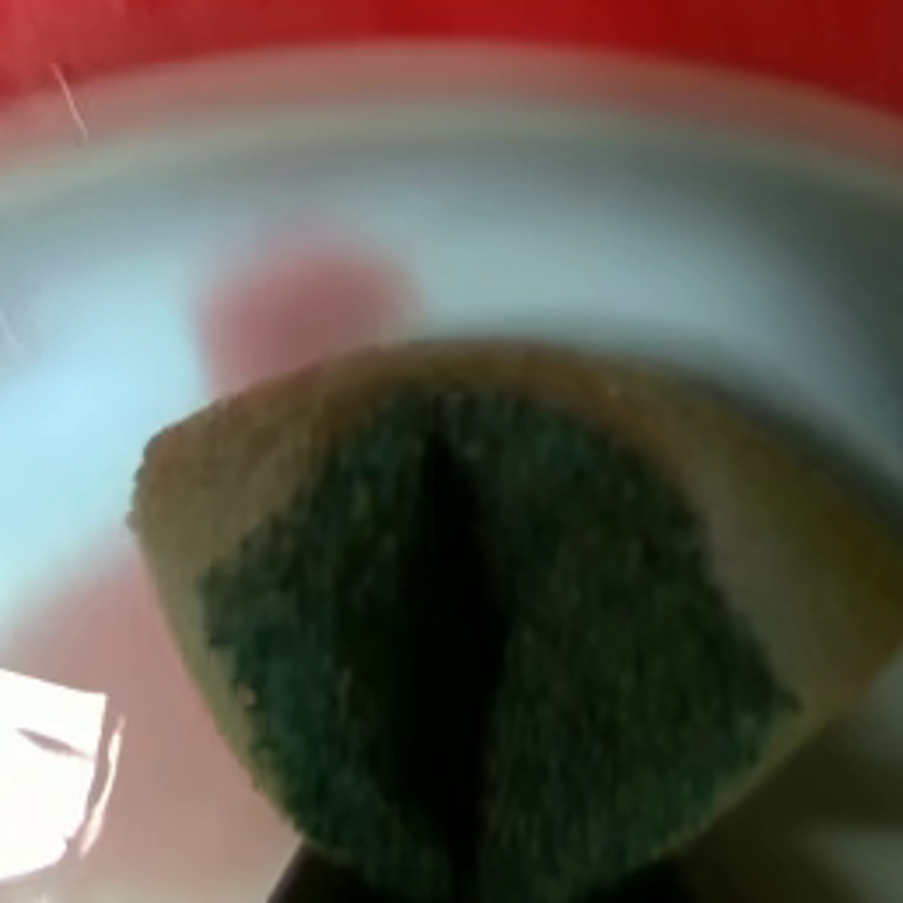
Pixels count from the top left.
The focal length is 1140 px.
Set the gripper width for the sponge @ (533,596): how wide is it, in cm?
4.6 centimetres

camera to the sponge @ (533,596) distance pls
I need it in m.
0.081 metres

